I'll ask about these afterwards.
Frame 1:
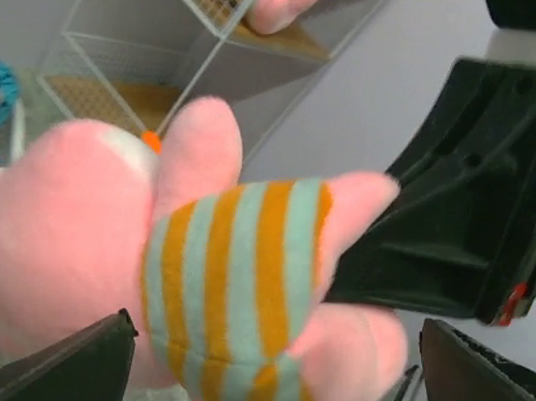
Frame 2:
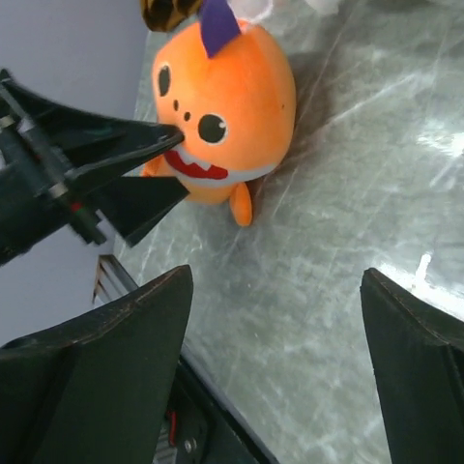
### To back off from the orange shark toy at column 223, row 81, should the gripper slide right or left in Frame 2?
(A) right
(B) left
(A) right

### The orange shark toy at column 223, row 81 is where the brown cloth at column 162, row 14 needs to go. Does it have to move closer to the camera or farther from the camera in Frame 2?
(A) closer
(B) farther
(A) closer

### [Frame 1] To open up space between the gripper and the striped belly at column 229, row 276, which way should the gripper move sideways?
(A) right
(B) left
(A) right

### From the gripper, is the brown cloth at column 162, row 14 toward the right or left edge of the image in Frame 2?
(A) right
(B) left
(B) left

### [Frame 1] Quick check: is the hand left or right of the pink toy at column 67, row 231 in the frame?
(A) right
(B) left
(A) right

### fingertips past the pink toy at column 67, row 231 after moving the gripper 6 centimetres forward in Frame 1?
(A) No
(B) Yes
(B) Yes

